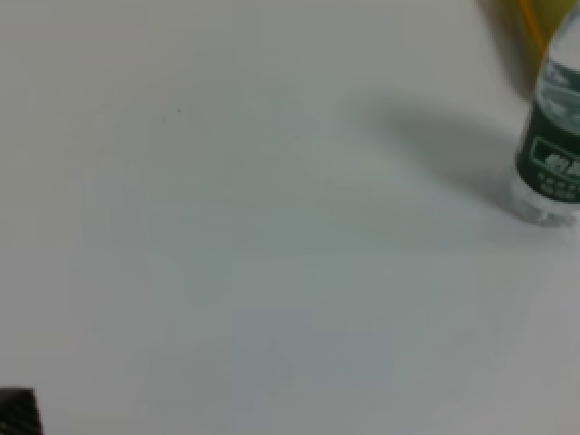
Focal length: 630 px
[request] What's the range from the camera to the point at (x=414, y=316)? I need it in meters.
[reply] 0.397 meters
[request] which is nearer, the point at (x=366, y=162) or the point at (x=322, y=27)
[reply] The point at (x=366, y=162)
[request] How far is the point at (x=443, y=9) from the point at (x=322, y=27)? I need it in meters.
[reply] 0.122 meters
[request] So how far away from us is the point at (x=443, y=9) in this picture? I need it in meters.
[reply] 0.611 meters
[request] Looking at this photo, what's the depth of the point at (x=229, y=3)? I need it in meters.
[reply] 0.625 meters
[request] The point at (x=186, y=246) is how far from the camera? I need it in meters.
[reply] 0.439 meters
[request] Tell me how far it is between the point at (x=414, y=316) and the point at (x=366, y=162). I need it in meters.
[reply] 0.137 meters
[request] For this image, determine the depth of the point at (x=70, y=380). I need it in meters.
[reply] 0.381 meters
